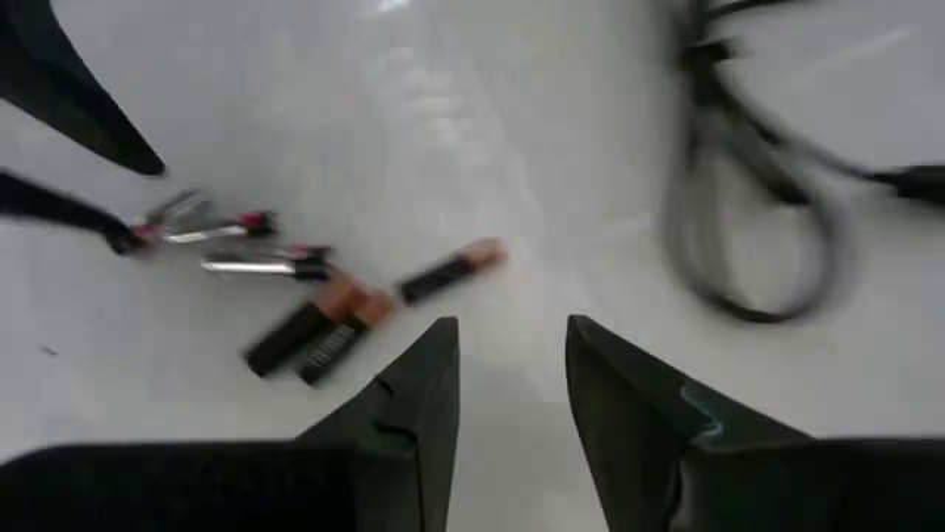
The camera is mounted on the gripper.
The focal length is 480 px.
Operator: State whether the black-and-copper battery at (332,346) appears left or right of the gripper.
Robot: Left.
Operator: My fingers vs the stray Duracell battery at (483,253): how far apart, left to right?
Robot: Left 0.6 centimetres.
Operator: Give the along-axis distance from the fingertip plane to the stray Duracell battery at (483,253).
Robot: About 7.9 centimetres.
Operator: How far from the camera would you say the black-and-copper battery at (332,346) is?
Robot: About 17.2 centimetres.
